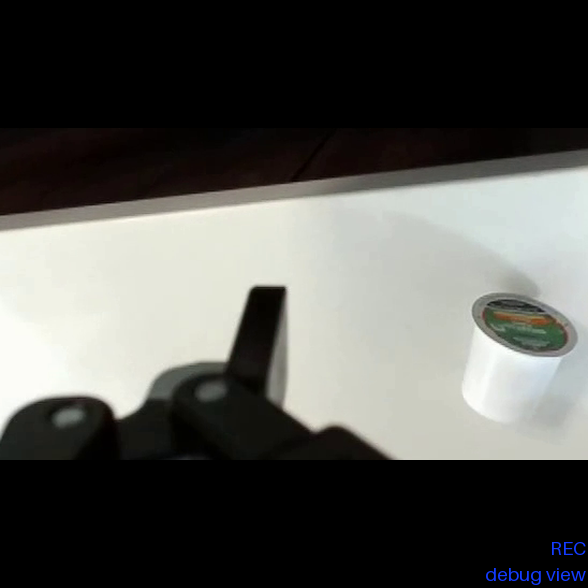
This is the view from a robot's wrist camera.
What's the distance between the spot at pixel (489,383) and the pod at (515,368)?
17 mm
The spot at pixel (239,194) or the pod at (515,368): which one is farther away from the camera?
The spot at pixel (239,194)
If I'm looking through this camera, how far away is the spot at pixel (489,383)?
359 mm
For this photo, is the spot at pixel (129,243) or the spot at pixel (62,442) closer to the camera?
The spot at pixel (62,442)
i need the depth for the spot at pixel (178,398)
116 mm
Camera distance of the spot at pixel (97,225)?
403 mm
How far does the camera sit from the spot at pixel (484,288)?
382 mm
